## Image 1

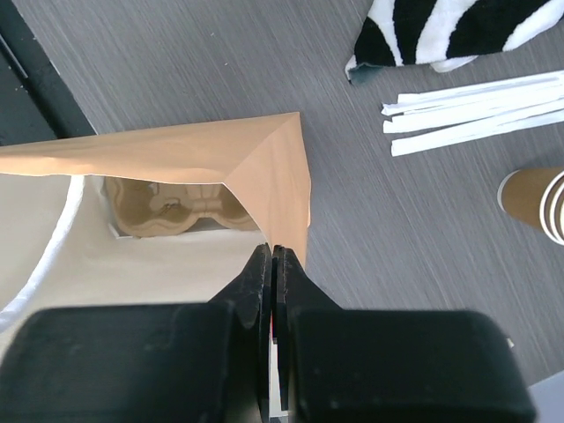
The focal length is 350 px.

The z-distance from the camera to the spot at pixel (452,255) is 18.0 in.
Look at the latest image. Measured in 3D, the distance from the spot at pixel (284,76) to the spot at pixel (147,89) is 6.2 in.
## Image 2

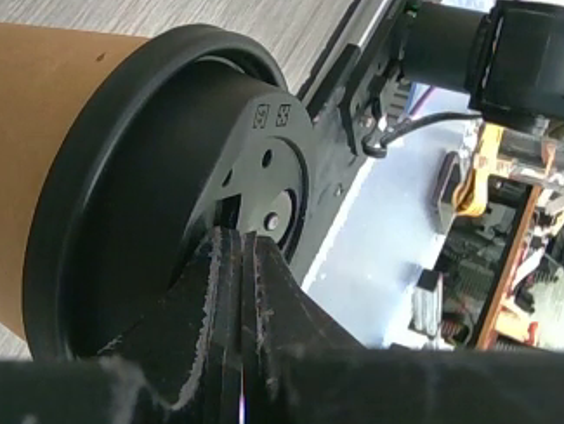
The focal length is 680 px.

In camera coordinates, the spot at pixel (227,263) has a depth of 4.7 in.
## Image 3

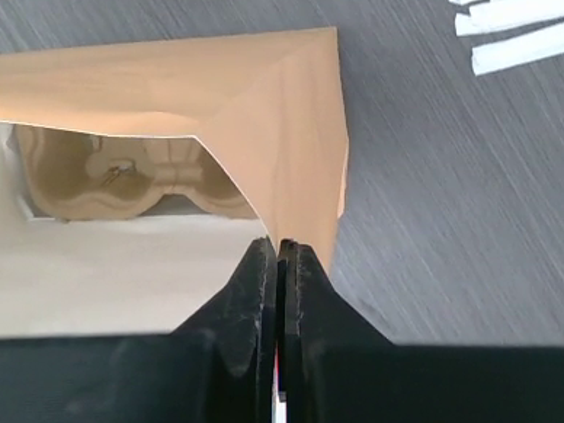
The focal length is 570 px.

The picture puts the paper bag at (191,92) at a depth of 5.9 in.
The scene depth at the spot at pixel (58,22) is 16.3 in.
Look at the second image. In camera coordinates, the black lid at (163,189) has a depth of 4.7 in.
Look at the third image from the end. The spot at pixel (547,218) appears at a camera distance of 13.7 in.
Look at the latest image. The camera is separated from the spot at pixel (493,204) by 16.4 in.
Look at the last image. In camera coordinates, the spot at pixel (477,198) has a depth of 16.4 in.
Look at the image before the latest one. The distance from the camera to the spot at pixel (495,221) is 132.0 in.
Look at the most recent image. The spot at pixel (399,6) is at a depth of 15.5 in.
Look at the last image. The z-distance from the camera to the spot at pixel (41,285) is 11.6 in.
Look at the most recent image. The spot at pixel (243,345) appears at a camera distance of 3.2 in.
